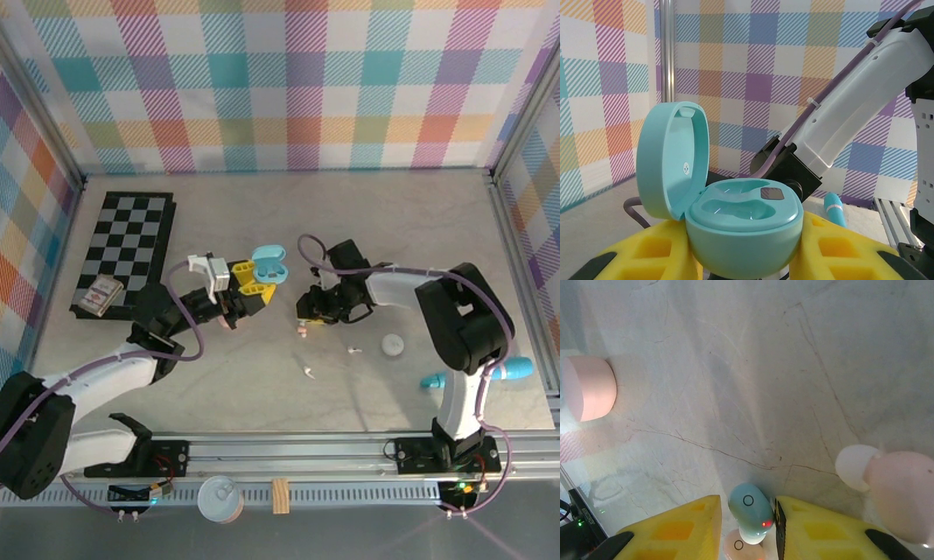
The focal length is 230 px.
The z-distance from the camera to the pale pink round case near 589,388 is 16 cm.
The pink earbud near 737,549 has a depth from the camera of 10 cm.
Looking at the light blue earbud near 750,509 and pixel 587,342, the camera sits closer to the light blue earbud near 750,509.
